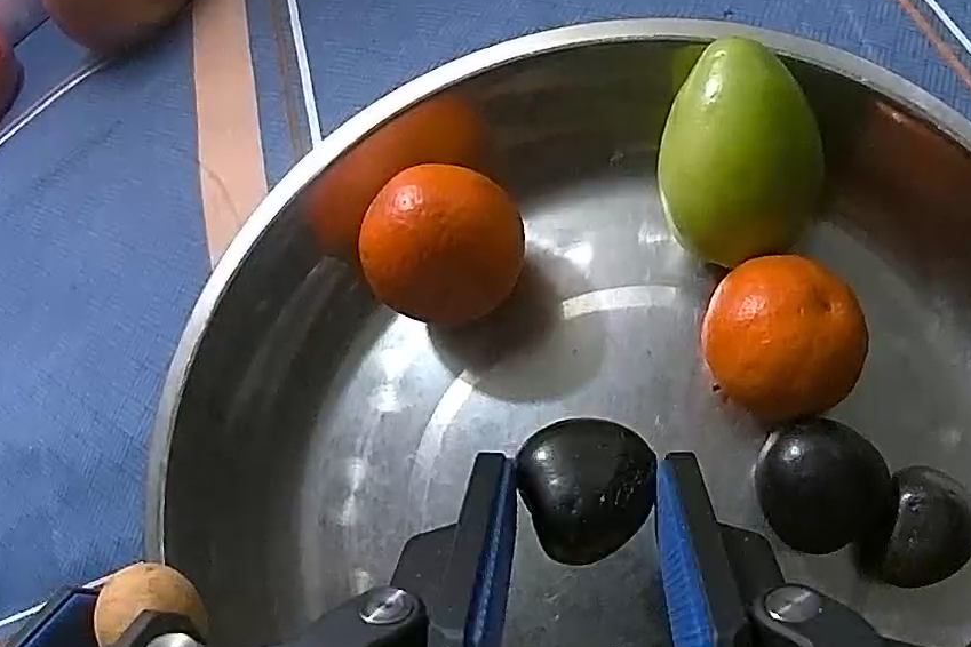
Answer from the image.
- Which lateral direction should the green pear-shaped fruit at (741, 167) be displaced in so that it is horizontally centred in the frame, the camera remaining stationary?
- Left.
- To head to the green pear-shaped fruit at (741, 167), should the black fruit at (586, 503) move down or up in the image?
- Up.
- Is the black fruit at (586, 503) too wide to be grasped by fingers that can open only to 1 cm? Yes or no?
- Yes.
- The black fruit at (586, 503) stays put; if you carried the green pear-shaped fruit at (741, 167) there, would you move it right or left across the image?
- Left.
